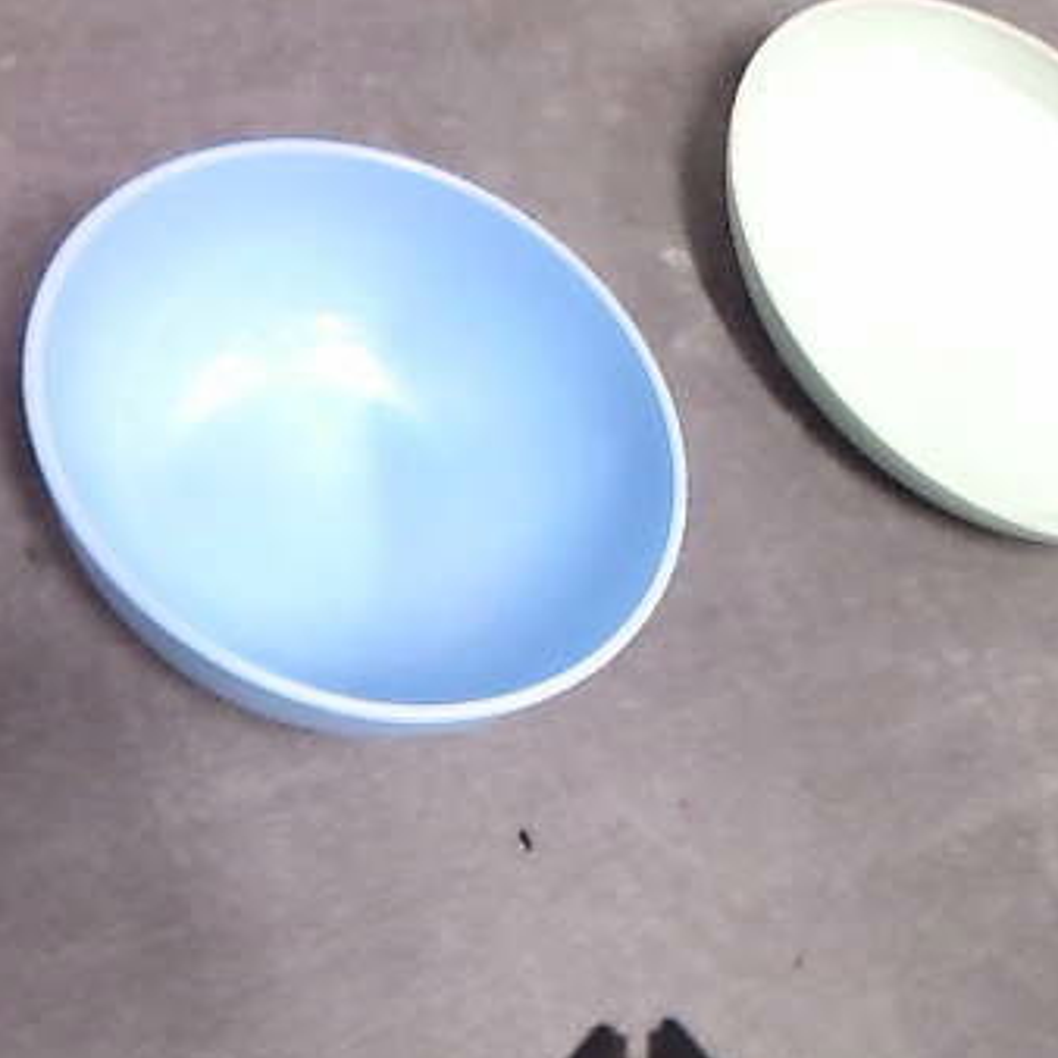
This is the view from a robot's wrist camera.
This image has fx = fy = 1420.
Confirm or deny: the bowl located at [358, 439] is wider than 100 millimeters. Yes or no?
yes
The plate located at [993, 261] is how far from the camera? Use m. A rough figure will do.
0.47
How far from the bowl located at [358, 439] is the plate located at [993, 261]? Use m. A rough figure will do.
0.24
